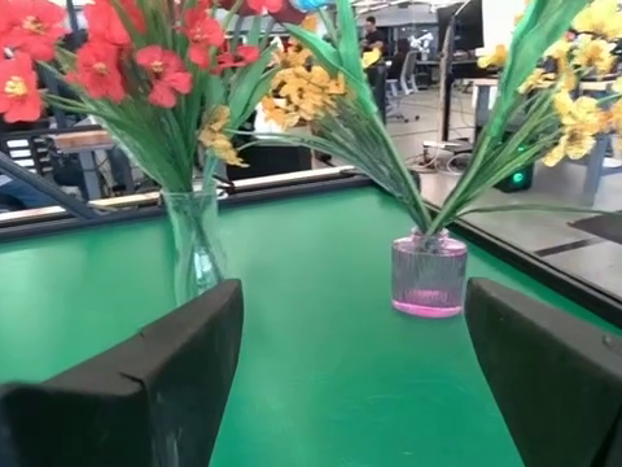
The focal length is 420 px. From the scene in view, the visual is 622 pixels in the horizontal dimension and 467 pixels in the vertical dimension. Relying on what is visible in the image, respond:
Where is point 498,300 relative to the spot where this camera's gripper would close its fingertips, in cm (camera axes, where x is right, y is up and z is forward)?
(2.9, 0.3, -2.0)

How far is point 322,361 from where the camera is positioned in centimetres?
34.5

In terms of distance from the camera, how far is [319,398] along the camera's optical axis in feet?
1.005

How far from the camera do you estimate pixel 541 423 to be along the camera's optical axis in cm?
7.6

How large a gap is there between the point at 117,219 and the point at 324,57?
0.534m

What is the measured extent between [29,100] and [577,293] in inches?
18.50

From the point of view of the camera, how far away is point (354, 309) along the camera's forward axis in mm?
418

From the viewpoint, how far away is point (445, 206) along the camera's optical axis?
374mm

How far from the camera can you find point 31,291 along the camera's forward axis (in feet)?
1.621

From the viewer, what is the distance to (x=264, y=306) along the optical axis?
1.421 ft

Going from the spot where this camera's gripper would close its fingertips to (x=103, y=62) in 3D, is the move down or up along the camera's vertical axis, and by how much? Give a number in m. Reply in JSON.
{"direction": "up", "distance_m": 0.130}

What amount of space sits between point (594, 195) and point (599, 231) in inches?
27.43

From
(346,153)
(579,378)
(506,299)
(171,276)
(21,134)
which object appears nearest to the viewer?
(579,378)

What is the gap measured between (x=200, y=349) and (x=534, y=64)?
0.292 metres

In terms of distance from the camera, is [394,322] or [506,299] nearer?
[506,299]

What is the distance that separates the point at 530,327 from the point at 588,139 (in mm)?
253

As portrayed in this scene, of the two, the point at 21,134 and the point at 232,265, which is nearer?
the point at 232,265

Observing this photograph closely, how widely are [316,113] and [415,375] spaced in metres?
0.236

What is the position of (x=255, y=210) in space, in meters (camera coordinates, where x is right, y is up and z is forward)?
(-0.096, 0.040, 0.730)

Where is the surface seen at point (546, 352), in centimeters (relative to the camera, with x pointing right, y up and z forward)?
(4.2, -2.1, 7.4)

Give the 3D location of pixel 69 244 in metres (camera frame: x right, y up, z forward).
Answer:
(-0.370, -0.017, 0.635)

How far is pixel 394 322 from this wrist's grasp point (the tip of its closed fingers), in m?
0.298

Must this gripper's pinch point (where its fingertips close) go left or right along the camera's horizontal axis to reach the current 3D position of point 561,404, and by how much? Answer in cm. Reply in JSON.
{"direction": "right", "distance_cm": 3.2}

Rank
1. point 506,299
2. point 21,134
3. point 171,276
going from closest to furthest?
point 506,299
point 171,276
point 21,134

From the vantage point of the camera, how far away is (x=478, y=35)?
3.760 m

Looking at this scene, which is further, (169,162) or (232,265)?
(232,265)

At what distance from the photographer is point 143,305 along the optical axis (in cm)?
44.8
